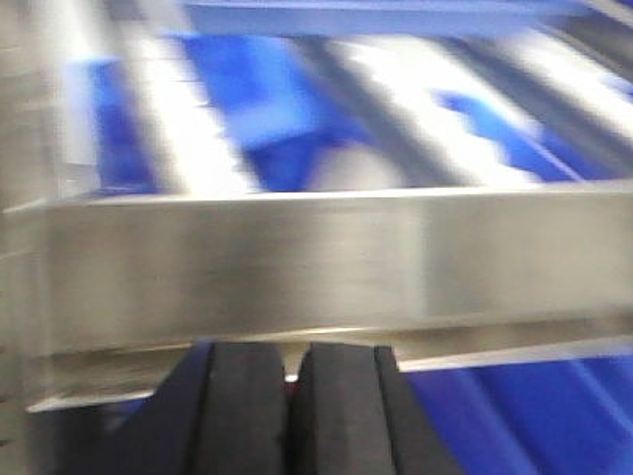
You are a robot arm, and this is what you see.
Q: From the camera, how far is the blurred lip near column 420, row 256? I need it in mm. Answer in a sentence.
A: The camera is separated from the blurred lip near column 420, row 256 by 339 mm.
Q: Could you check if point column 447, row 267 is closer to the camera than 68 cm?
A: yes
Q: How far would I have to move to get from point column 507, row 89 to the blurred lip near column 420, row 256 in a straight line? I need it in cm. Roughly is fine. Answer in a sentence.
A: A straight line from point column 507, row 89 to the blurred lip near column 420, row 256 would be 30 cm long.
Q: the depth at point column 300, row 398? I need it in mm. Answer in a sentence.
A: The estimated depth of point column 300, row 398 from the camera is 101 mm.
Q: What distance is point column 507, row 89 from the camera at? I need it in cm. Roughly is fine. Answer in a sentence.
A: The camera is separated from point column 507, row 89 by 60 cm.
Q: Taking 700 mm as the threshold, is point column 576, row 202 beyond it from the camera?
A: no
